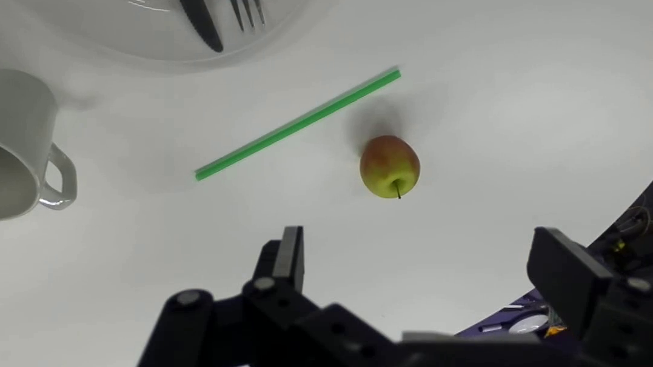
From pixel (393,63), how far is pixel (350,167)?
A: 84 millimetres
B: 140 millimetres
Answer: B
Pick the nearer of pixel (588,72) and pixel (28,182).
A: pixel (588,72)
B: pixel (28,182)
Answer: B
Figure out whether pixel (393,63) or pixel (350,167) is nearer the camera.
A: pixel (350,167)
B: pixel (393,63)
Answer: B
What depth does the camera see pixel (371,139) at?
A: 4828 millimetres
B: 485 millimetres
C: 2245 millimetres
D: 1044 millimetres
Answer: B
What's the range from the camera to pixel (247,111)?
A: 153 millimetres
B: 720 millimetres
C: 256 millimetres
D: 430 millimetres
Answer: D
